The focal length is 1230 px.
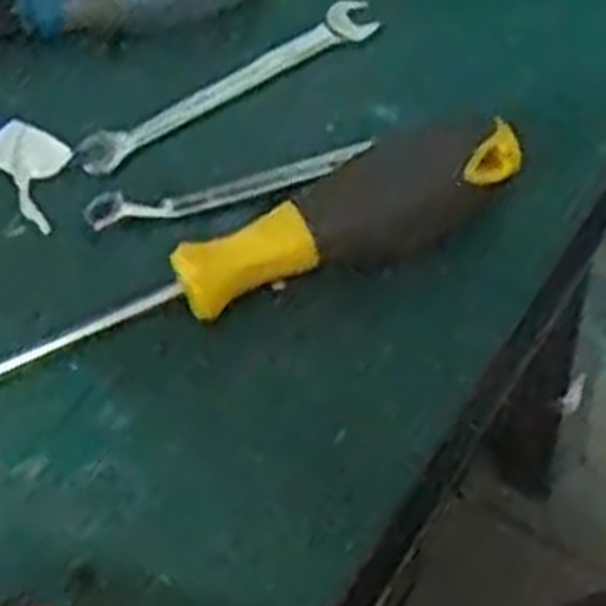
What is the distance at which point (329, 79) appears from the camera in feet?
1.41

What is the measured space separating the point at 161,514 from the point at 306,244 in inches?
3.47

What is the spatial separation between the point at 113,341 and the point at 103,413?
0.076ft

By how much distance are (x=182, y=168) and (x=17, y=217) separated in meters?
0.06

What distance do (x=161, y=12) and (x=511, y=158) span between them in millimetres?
148

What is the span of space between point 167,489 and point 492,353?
0.12m

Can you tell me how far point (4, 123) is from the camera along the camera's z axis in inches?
16.73

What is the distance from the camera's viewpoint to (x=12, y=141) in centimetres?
41.8

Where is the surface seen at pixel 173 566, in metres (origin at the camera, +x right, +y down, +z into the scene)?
(-0.034, 0.068, 0.326)

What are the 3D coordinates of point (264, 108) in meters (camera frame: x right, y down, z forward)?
(-0.013, -0.068, 0.424)

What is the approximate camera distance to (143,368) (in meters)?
0.36

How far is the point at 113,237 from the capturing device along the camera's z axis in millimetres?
395

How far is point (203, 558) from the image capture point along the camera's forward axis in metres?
0.33

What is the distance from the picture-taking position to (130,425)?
1.162 feet

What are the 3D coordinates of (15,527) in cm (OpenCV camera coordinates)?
(-7.8, 6.1, 34.1)

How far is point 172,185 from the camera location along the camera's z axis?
410mm

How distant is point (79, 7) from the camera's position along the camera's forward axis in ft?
1.47
